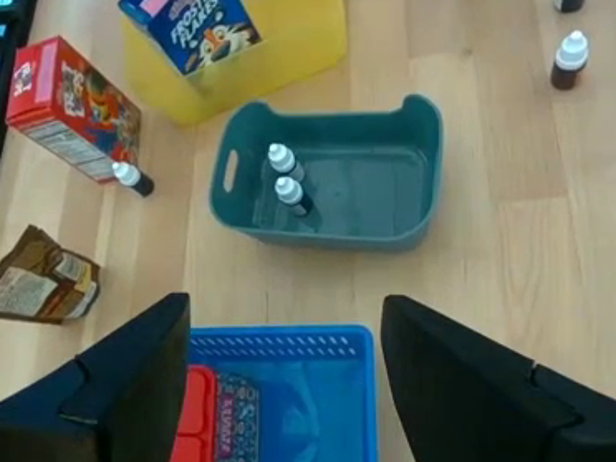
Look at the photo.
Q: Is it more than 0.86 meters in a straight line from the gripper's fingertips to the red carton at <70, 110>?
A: Nope
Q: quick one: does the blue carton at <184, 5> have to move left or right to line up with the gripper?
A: Right
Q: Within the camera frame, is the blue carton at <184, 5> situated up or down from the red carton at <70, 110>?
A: Up
